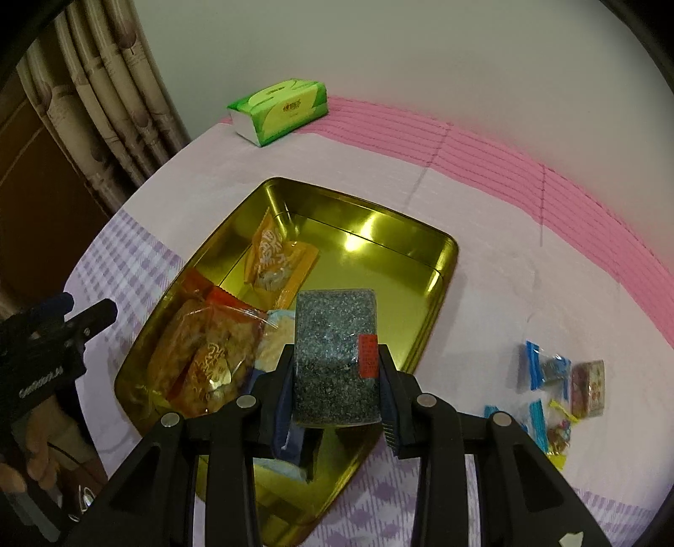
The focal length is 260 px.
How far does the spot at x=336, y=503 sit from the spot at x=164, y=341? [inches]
Estimated: 7.7 inches.
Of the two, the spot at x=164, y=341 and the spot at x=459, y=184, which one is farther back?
The spot at x=459, y=184 is further.
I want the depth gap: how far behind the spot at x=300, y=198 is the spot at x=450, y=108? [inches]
My estimate is 2.8 inches.
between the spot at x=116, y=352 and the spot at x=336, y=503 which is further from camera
That's the spot at x=116, y=352.
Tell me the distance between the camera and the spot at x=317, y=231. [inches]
10.4 inches.
